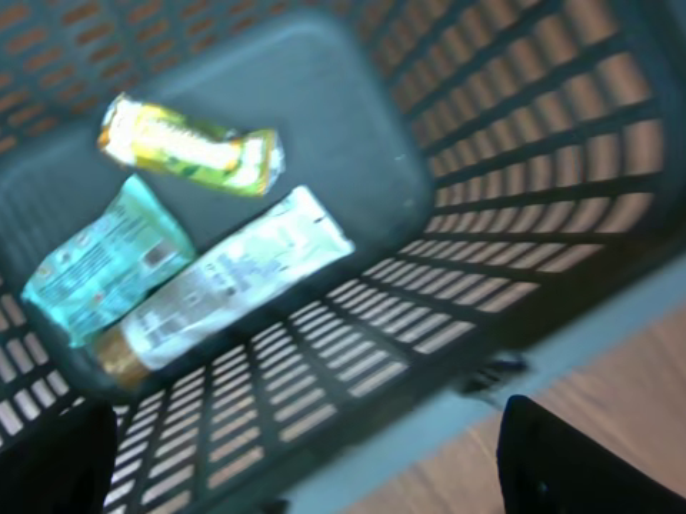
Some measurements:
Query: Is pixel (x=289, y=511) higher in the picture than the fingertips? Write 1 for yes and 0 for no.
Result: 0
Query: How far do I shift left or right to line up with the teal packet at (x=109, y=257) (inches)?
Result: 6.0in to the left
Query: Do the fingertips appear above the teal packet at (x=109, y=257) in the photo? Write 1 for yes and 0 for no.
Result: 0
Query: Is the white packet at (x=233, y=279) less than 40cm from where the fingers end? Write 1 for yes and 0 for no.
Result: 1
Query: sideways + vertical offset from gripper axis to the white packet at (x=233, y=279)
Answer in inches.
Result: 2.1in to the left and 4.2in down
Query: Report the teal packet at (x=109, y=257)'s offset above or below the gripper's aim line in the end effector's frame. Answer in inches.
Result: 3.6in down
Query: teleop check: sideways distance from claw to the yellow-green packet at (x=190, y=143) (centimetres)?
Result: 8.2cm to the left
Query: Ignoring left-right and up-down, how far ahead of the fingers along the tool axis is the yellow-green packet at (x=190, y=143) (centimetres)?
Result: 28.3cm
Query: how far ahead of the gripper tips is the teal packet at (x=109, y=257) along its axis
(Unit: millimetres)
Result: 263mm
